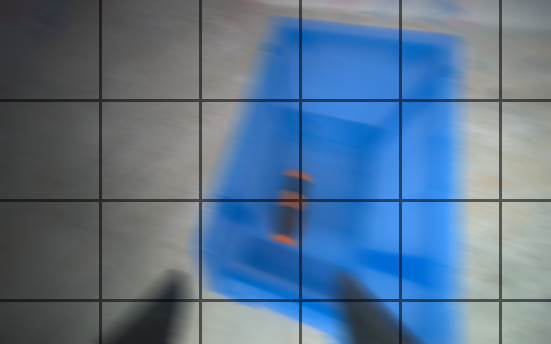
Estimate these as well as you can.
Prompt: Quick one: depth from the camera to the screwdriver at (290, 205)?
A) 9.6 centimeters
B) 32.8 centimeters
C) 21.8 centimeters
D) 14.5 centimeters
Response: C) 21.8 centimeters

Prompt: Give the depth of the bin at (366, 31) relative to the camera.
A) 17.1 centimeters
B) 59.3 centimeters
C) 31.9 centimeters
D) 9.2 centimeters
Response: A) 17.1 centimeters

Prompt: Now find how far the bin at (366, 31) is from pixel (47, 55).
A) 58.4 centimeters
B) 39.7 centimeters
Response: A) 58.4 centimeters

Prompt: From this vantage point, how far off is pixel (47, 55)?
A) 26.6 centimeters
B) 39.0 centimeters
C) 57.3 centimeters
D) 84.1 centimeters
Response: B) 39.0 centimeters

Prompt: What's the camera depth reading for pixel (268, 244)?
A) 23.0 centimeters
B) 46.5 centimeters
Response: A) 23.0 centimeters

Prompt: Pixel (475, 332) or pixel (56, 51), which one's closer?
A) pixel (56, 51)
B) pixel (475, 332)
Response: B) pixel (475, 332)

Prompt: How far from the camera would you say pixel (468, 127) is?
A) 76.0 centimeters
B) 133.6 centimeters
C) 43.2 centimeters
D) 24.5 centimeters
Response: D) 24.5 centimeters

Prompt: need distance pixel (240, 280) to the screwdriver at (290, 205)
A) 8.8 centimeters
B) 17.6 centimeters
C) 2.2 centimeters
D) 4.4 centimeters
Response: A) 8.8 centimeters

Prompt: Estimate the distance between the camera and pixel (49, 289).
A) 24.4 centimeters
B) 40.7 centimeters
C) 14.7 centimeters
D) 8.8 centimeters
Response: A) 24.4 centimeters

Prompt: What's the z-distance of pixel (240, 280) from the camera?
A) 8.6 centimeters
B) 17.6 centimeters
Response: B) 17.6 centimeters

